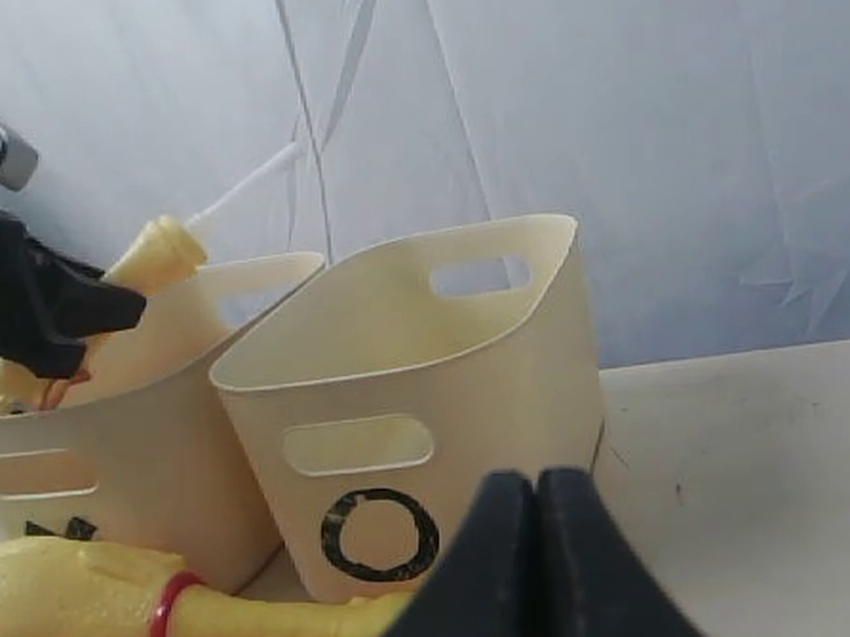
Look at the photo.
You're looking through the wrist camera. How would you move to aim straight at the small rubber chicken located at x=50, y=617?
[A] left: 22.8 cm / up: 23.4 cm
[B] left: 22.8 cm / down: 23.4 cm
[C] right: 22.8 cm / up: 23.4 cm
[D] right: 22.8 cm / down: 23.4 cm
B
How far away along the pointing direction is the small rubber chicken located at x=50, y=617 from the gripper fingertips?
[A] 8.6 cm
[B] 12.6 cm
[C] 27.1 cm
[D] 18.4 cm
C
